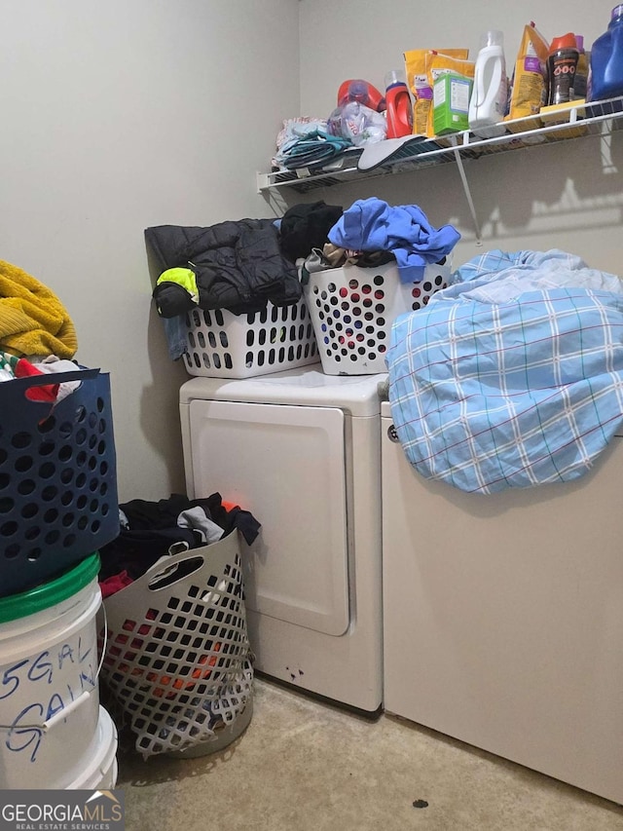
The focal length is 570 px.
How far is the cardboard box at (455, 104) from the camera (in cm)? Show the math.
Edges: (451, 72), (444, 135)
Physical size ≈ 16.5 cm
Size in the image = √((451 − 444)² + (135 − 72)²) = 63 px
Distance from the camera = focal length × physical size / size in the image = 570 × 16.5 / 63 = 149.3 cm
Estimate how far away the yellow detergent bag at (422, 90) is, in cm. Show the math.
Edges: (432, 49), (432, 137)
Physical size ≈ 24.4 cm
Size in the image = 137 − 49 = 88 px
Distance from the camera = focal length × physical size / size in the image = 570 × 24.4 / 88 = 158.0 cm
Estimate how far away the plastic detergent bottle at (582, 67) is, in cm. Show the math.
Edges: (582, 36), (580, 99)
Physical size ≈ 15.7 cm
Size in the image = √((582 − 580)² + (99 − 36)²) = 63 px
Distance from the camera = focal length × physical size / size in the image = 570 × 15.7 / 63 = 142.0 cm
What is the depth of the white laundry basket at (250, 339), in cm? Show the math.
Edges: (183, 357), (316, 344)
Physical size ≈ 35.2 cm
Size in the image = √((316 − 183)² + (357 − 344)²) = 134 px
Distance from the camera = focal length × physical size / size in the image = 570 × 35.2 / 134 = 149.7 cm
